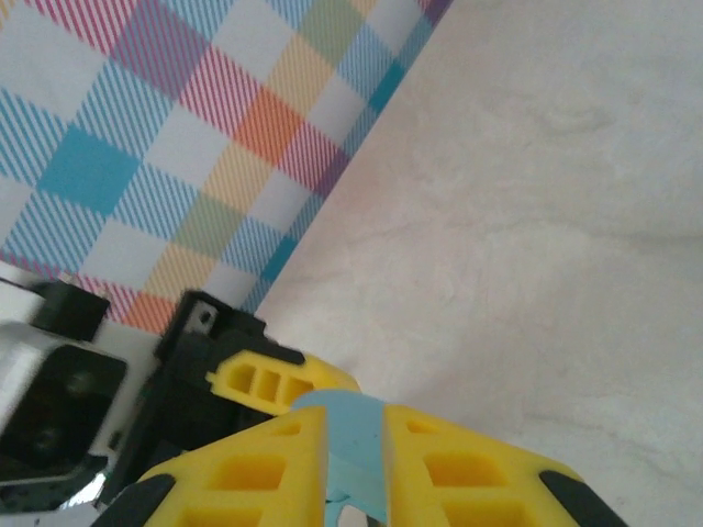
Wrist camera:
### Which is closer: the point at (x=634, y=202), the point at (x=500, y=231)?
the point at (x=634, y=202)

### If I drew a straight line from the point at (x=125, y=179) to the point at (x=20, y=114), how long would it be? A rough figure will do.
~125 mm

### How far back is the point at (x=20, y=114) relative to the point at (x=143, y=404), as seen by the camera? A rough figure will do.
~288 mm

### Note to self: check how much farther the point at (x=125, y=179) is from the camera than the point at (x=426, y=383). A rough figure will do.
~74 mm

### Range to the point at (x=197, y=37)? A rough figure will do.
~531 mm

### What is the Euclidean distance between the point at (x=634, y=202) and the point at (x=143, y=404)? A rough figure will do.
~442 mm

